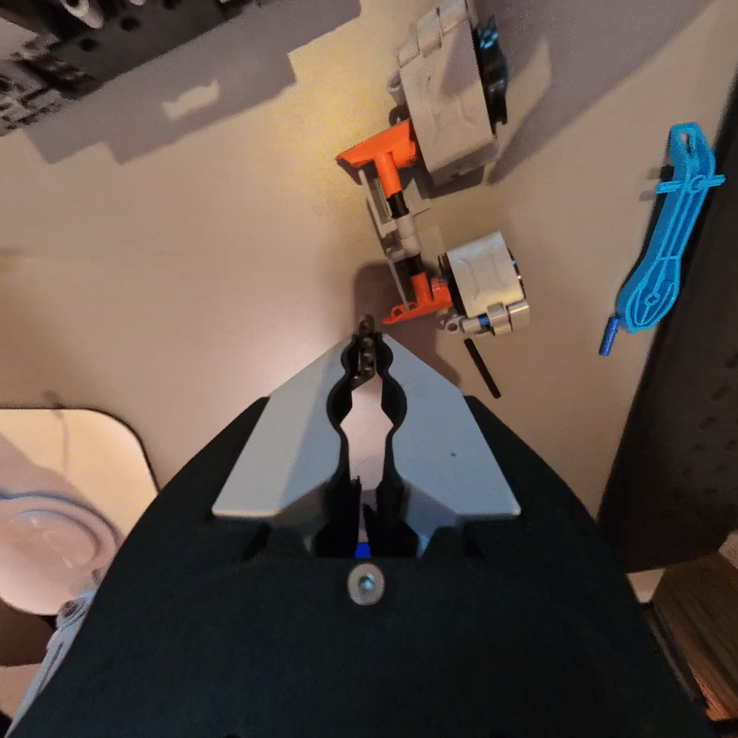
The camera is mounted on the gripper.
Q1. point <226, 147> further than 0.2 meters from cam
A1. Nope

Q2. From this vantage point, how far off is point <203, 156>? Roughly is fine. Use a full sentence.
A2. The camera sees point <203, 156> at a depth of 0.14 meters.

Q3. From the camera, how far is point <13, 243>? Roughly is fine. Use a full sentence.
A3. The z-distance from the camera to point <13, 243> is 0.16 meters.

Q4. Let me check the distance from point <203, 156> to point <375, 77>. Roughly is fine. Use a full sentence.
A4. The distance of point <203, 156> from point <375, 77> is about 0.09 meters.

Q5. quick q: point <235, 24> farther from cam than point <459, 446>?
A5. Yep

Q6. I'm trying to tell which is farther from the camera, point <562, 460> or point <375, 77>. Use a full sentence.
A6. In this photo, of point <562, 460> and point <375, 77>, the more distant one is point <562, 460>.

Q7. Can you estimate how far point <459, 446> is from point <562, 460>? Roughly is fine. Use a full sentence.
A7. A straight line from point <562, 460> to point <459, 446> would be 0.20 meters long.

